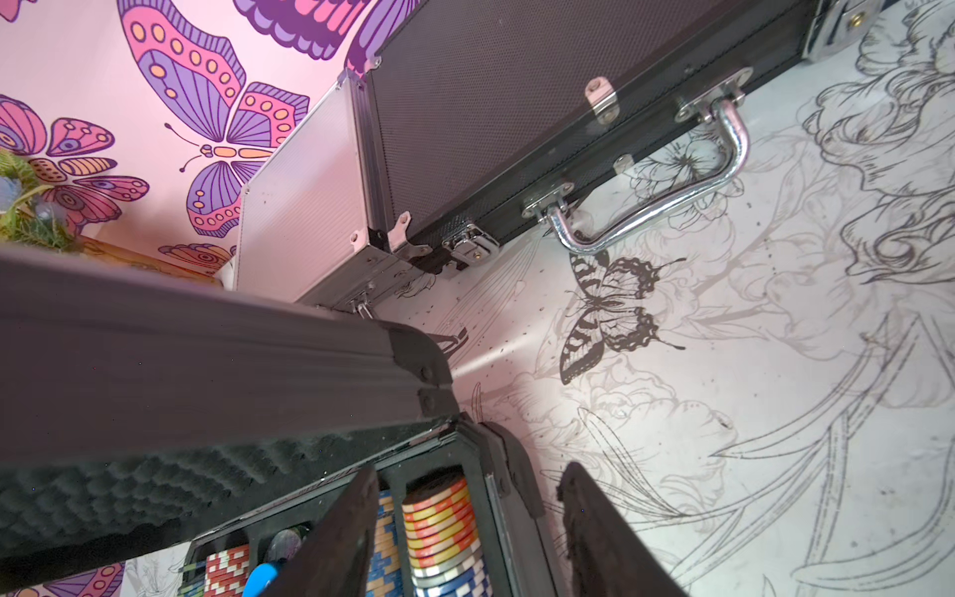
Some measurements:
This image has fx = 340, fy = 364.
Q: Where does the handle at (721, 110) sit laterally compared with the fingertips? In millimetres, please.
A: 126 millimetres to the right
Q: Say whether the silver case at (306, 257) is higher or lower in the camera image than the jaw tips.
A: Higher
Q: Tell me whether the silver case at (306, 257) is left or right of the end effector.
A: Left
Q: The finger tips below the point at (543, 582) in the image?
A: Nope
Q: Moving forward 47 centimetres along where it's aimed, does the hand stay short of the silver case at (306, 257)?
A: Nope
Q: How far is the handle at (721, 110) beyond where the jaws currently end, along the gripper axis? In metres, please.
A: 0.128 metres
